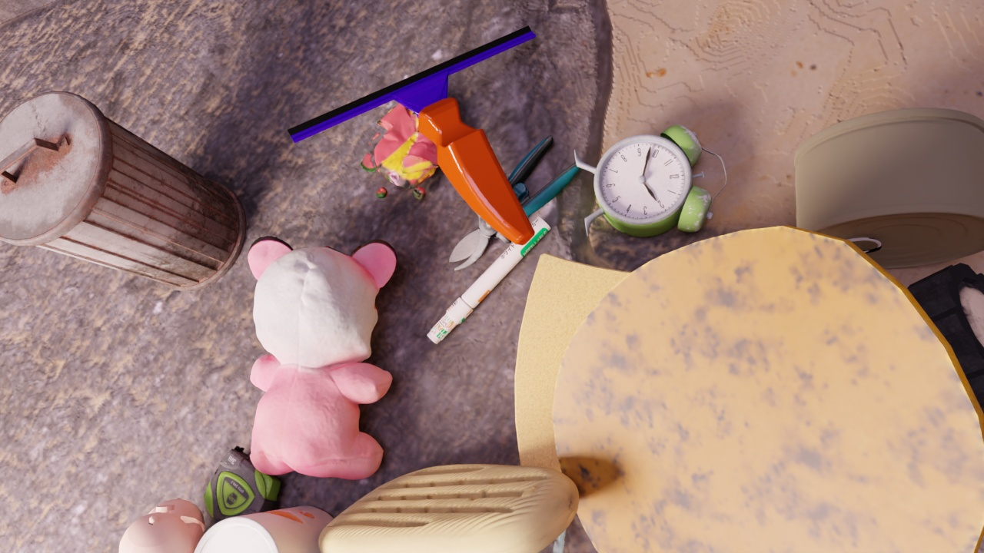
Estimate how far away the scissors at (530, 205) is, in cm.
64.3
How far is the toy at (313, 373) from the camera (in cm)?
62.4
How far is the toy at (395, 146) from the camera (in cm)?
67.2
